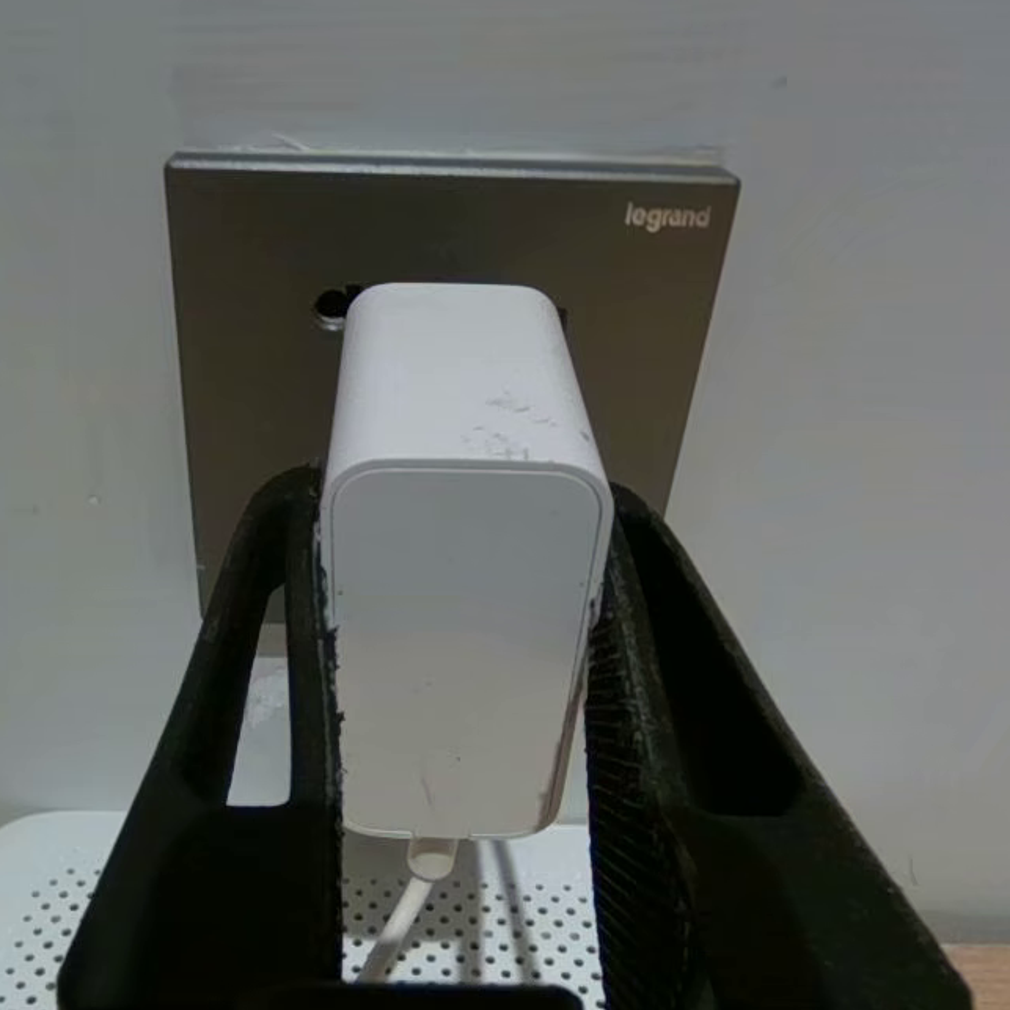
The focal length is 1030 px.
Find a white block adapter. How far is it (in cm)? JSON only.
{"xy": [467, 490], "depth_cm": 10.3}
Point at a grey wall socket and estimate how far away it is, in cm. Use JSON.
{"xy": [300, 228], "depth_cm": 15.3}
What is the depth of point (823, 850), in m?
0.077
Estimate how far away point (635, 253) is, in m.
0.155
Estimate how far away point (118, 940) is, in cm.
7.1
